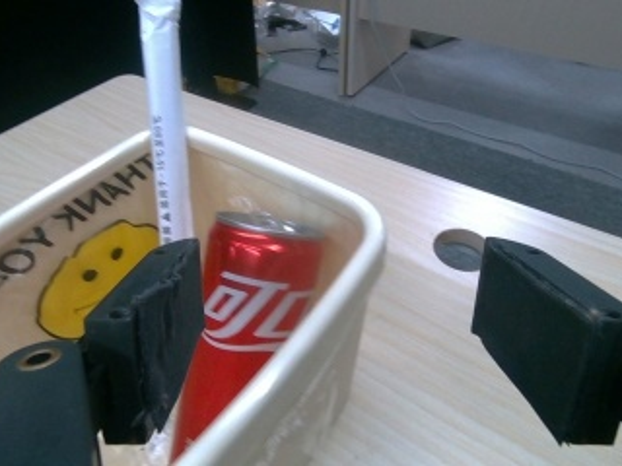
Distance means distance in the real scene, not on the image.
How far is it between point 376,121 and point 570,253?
1.395 m

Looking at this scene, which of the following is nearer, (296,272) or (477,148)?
(296,272)

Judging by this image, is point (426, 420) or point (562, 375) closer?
point (562, 375)

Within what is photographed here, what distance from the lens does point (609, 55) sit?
1273mm

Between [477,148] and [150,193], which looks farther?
[477,148]

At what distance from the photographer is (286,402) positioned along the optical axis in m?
0.140

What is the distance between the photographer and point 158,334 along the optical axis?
0.074 meters

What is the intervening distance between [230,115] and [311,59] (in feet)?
5.530

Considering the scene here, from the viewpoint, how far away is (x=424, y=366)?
29.3cm

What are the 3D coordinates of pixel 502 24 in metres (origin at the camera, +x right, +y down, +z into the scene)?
(0.617, -0.675, 1.370)

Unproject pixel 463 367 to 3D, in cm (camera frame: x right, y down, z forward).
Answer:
(10.5, 9.3, 29.2)

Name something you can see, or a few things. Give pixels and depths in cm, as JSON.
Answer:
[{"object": "tub", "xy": [346, 290], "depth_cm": 15.6}, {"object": "can", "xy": [245, 311], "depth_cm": 18.2}]

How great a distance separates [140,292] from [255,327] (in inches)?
4.53

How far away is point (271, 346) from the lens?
0.610 feet

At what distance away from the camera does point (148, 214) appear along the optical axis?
258 millimetres

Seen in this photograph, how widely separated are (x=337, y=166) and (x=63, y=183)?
293mm

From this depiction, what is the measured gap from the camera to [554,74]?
6.250 feet

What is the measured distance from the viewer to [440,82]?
188.2 centimetres
